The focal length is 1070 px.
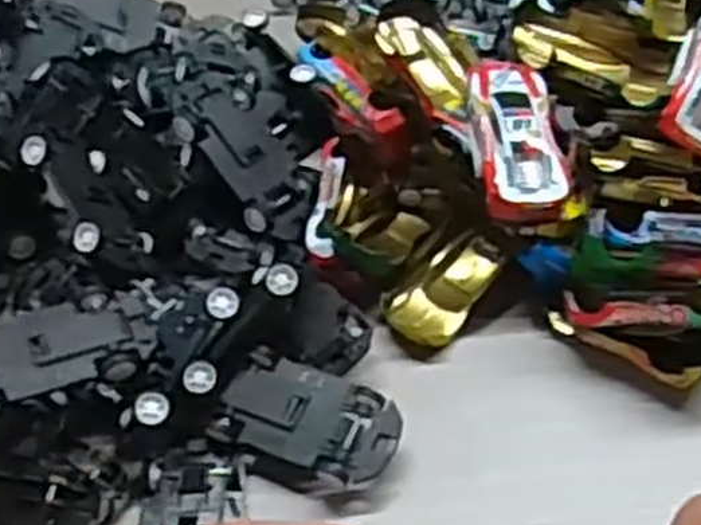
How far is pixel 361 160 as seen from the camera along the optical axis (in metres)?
0.405

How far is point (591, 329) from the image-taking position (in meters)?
0.349

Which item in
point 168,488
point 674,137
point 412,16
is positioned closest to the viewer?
point 168,488

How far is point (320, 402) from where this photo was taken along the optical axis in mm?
334

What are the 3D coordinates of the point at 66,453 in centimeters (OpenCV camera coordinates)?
(-8.4, 5.7, 33.6)

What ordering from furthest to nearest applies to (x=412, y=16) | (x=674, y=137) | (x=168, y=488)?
(x=412, y=16) > (x=674, y=137) > (x=168, y=488)

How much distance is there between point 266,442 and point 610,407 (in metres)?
0.112

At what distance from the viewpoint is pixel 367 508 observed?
32.9cm

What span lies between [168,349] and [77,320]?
1.13 inches

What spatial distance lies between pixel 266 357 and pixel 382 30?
13.6cm

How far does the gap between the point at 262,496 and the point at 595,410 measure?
0.361ft

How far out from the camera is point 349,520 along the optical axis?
1.068 ft

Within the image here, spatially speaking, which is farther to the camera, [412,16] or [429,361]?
[412,16]

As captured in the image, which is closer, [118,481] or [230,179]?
[118,481]

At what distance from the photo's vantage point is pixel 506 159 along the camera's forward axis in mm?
345

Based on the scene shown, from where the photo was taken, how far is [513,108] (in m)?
0.360

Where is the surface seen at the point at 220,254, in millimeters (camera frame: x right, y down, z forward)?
(-43, -3, 370)

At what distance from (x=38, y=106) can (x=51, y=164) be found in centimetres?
4.2

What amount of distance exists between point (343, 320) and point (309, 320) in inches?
0.44

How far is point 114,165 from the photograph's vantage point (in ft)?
1.286

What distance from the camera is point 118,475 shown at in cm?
33.6

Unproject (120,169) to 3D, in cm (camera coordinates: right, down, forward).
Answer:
(-8.0, -3.3, 38.9)

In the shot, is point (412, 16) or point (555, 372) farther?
point (412, 16)
